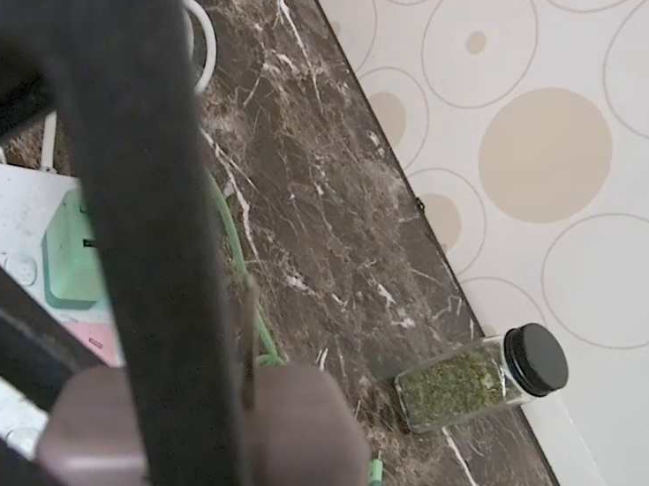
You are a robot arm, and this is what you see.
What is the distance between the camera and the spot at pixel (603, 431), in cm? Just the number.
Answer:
55.5
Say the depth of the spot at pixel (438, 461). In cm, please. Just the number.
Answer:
45.7
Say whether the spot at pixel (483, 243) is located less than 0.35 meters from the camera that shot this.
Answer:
No
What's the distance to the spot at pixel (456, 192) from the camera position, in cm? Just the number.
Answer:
61.0
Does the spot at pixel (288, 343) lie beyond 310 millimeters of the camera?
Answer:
Yes
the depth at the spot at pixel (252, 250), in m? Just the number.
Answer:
0.430
